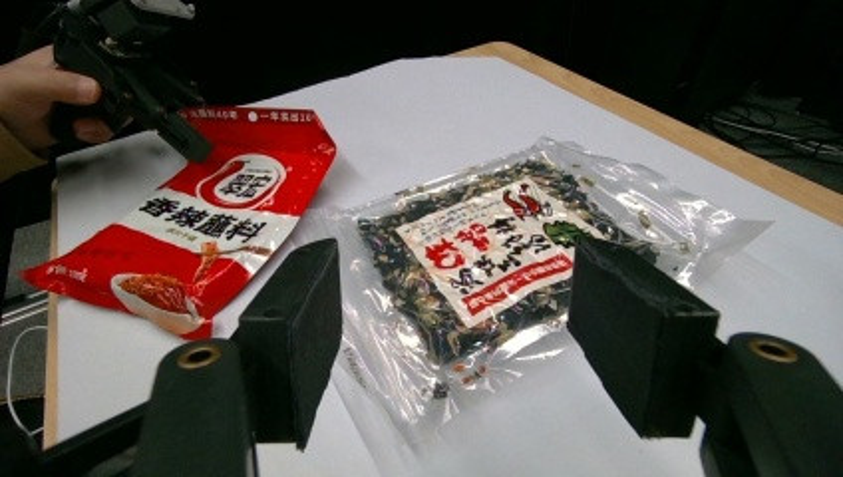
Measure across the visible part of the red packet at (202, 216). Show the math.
Actual size ~ 21.0 cm
Opposite edges: (112, 307), (308, 110)
Size in the image = sqrt((308 - 112)**2 + (307 - 110)**2) = 278 px
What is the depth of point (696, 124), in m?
1.604
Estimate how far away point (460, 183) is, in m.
0.354
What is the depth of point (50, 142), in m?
0.375
